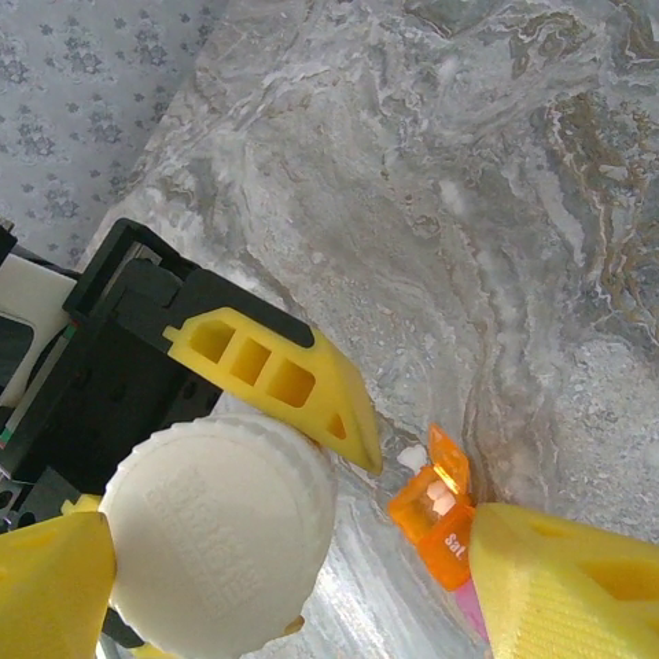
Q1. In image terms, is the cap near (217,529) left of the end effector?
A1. yes

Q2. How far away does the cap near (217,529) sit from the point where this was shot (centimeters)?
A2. 9.1 centimetres

